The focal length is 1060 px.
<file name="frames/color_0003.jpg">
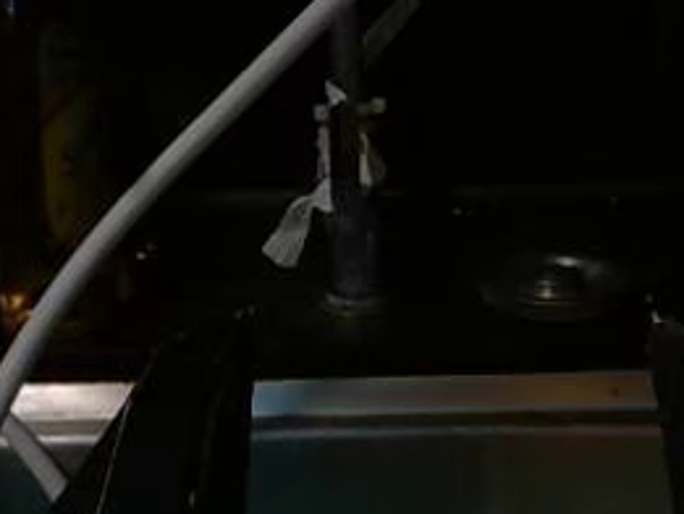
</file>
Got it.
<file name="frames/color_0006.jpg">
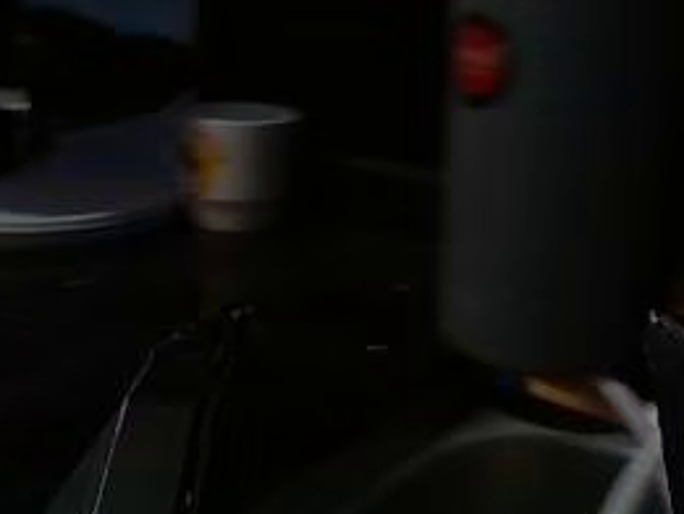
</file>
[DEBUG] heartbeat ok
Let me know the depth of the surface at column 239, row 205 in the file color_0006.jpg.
0.732 metres
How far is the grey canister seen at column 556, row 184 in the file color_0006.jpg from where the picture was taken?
0.504 metres
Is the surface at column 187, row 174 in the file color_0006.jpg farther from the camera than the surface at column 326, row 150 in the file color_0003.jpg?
yep
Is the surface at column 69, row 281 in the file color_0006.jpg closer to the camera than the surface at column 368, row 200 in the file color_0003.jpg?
nope
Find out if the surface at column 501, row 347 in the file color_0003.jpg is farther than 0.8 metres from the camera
nope
